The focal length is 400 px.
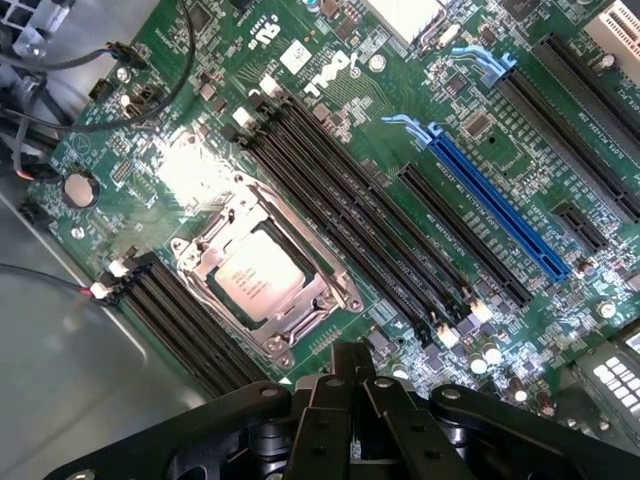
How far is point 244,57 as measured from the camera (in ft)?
0.670

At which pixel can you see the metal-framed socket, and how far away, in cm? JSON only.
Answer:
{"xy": [268, 275], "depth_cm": 21.7}

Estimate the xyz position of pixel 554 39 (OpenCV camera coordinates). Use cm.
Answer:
(10.1, -8.8, 16.7)

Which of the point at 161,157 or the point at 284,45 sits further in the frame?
the point at 161,157

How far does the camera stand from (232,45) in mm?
204

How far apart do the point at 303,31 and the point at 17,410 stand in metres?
0.222

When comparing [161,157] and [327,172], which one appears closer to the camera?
[327,172]

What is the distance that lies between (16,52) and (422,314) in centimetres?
28.8

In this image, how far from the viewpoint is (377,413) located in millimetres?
94

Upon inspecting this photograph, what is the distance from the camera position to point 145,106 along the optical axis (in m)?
0.216

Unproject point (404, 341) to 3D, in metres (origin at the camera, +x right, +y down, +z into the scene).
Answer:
(0.046, 0.053, 0.215)

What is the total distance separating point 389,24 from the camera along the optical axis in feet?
0.586

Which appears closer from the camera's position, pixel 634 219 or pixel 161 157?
pixel 634 219

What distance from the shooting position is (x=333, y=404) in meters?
0.095

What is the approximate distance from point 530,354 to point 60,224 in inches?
11.33

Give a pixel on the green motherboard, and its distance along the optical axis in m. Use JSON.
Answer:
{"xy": [400, 111], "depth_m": 0.193}

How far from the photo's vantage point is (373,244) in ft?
0.668

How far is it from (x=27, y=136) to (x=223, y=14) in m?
0.151

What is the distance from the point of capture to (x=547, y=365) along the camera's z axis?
7.99 inches
